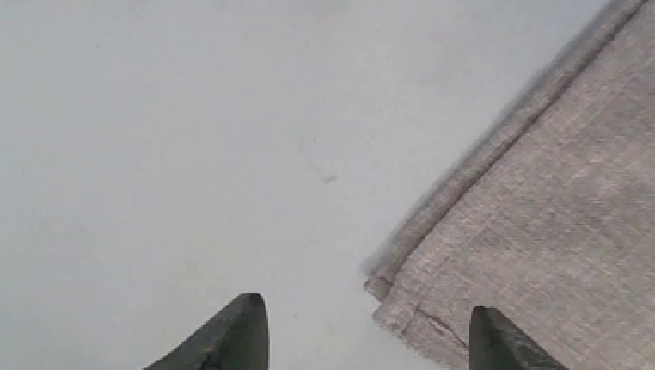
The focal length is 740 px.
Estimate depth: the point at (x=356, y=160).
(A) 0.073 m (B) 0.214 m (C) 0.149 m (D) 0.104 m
B
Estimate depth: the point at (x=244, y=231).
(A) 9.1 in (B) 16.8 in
A
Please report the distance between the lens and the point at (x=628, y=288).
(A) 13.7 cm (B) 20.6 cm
B
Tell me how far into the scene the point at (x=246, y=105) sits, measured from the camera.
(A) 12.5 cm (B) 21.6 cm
B
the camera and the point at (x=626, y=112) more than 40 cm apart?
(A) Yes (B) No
B
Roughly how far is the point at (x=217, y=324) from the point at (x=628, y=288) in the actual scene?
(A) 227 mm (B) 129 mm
B
